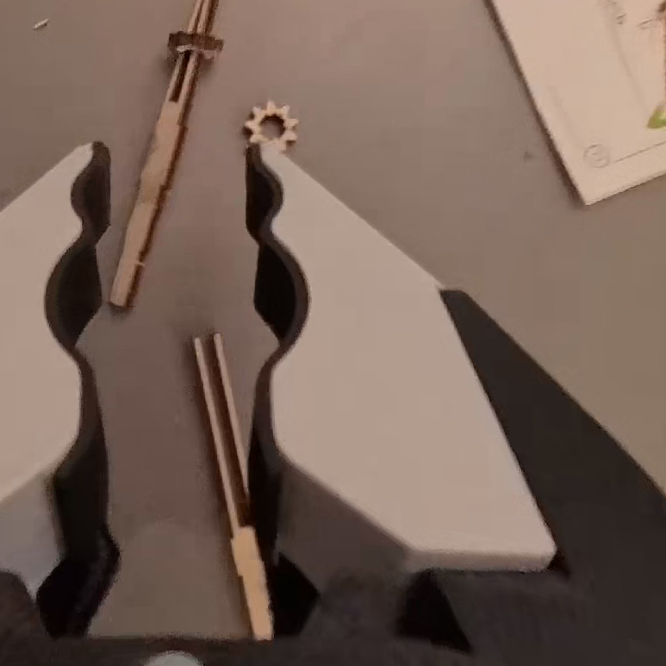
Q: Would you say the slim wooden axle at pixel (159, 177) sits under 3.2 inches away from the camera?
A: no
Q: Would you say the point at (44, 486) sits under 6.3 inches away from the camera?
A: yes
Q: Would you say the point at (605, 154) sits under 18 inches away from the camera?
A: yes
